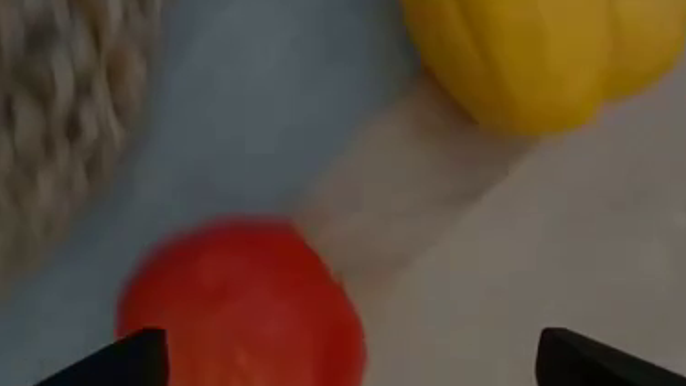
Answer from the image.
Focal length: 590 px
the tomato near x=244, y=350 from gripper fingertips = 0.05 m.
